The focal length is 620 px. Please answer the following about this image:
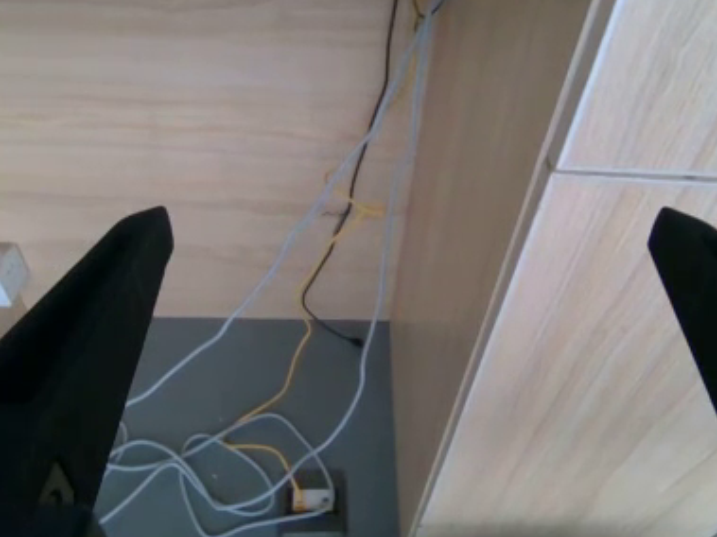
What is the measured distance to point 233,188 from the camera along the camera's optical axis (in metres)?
1.099

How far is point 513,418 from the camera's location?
0.624 metres

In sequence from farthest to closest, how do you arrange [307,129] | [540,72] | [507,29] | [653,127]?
[307,129] → [507,29] → [540,72] → [653,127]

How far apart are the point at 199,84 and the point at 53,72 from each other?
213mm

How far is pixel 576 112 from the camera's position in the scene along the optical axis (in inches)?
13.70

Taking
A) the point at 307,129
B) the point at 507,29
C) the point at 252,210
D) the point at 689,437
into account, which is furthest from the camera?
the point at 252,210

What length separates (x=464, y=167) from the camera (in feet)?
2.208

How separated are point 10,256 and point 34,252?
0.050 metres

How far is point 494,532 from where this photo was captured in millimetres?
885

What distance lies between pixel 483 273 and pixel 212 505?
774 millimetres

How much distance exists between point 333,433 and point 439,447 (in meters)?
0.480

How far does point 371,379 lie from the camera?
1.275 meters

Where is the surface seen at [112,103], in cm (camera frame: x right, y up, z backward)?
(-37.8, 25.5, -97.4)

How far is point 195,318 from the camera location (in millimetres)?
1350

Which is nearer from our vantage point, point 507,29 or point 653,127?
point 653,127

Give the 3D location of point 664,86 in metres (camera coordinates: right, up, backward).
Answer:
(0.161, 0.096, -0.326)

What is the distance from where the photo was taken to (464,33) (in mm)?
674

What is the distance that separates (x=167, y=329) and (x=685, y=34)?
119.9cm

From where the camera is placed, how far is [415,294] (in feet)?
3.239

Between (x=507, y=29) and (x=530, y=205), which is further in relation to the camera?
(x=507, y=29)

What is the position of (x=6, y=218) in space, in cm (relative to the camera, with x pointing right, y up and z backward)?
(-63.8, 9.1, -115.5)

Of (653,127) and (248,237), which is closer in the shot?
(653,127)

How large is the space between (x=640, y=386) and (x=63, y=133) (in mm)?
915
